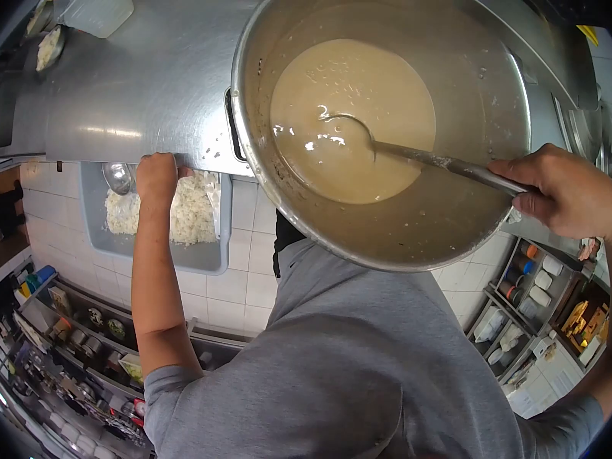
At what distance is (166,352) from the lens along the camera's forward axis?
25.6 centimetres

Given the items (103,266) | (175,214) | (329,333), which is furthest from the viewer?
(103,266)

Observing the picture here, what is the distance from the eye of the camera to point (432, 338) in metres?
0.225

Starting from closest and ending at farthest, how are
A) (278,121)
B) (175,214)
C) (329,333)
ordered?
(329,333)
(278,121)
(175,214)

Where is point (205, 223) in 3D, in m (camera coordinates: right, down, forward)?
(-0.347, -0.021, 0.764)

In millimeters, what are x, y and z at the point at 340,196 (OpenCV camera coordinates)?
(69, -67, 470)

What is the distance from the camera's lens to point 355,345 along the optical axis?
0.218 metres

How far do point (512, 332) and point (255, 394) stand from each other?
8.440ft

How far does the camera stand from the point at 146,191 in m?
0.346

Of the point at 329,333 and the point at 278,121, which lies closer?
the point at 329,333

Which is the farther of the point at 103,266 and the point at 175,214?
the point at 103,266

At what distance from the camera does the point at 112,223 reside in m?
0.712

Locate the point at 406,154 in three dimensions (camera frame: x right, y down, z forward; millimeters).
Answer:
(156, -115, 327)

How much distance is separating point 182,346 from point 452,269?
6.876ft

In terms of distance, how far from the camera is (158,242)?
338mm

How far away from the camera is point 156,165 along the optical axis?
1.189 feet

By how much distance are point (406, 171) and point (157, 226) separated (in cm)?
48.3

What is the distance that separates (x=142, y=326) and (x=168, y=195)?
0.764 ft

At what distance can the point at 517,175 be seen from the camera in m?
0.163

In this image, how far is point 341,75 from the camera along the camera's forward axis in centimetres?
37.1

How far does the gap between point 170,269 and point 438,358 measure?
1.382 feet

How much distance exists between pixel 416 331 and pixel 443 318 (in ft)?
0.124
